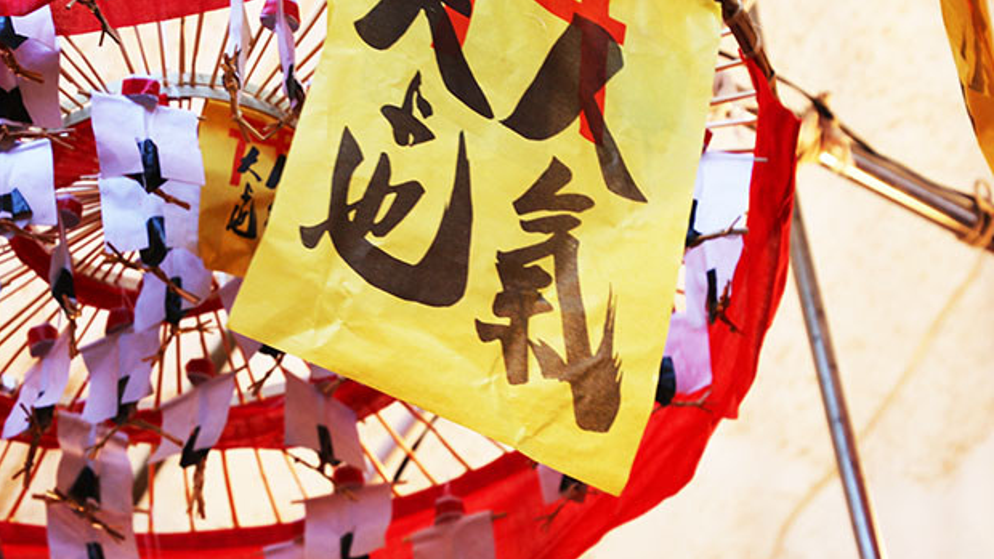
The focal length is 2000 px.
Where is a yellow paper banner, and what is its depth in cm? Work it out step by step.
Position in the image: (236, 184)
Endpoints: (228, 271), (244, 106)
Size in the image = √((244 − 228)² + (271 − 106)²) = 166 px
Actual size ≈ 18.0 cm
Distance = focal length × actual size / size in the image = 2000 × 18.0 / 166 = 216.9 cm
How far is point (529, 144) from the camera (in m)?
1.899
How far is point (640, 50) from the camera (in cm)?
197.5
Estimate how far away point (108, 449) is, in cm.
235.8
